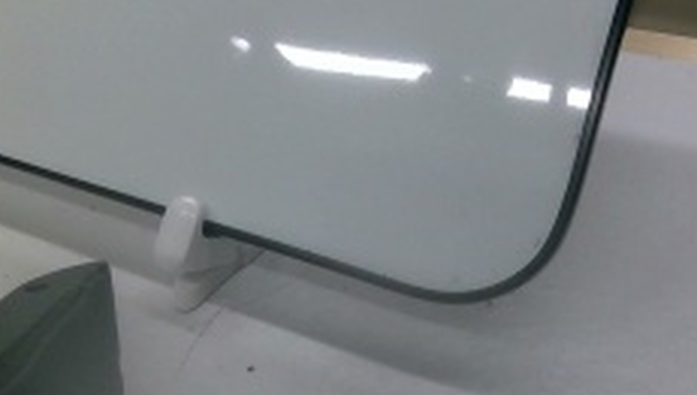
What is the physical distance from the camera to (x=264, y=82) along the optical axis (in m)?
0.198

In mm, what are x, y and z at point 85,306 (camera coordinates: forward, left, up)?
(80, 32, -13)

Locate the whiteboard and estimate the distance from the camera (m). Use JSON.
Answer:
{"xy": [215, 31], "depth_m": 0.207}

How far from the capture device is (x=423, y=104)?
0.180m

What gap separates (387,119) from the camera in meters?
0.183

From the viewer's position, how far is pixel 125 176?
0.693 feet

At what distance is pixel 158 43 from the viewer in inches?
8.41

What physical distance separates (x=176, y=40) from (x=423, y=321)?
0.117m

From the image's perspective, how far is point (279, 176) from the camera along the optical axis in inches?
7.54

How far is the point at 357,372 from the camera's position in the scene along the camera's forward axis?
0.182m

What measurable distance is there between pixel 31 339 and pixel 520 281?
0.122 metres

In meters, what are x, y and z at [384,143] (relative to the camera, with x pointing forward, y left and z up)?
(0.182, -0.010, 0.015)

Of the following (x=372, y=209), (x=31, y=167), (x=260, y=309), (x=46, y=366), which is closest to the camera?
(x=46, y=366)

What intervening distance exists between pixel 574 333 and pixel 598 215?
66 mm

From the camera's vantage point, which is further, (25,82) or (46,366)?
(25,82)

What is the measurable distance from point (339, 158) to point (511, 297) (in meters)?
0.073

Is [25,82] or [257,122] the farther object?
[25,82]

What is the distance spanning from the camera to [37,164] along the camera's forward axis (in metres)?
0.226
